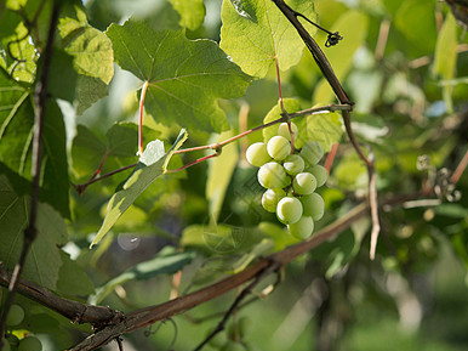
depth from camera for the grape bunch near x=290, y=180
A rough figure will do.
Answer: 52 cm
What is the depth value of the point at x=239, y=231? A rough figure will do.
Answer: 69 cm
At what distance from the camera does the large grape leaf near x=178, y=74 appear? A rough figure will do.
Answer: 55 cm
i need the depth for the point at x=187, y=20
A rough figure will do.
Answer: 62 cm
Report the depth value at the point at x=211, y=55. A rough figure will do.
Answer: 53 cm
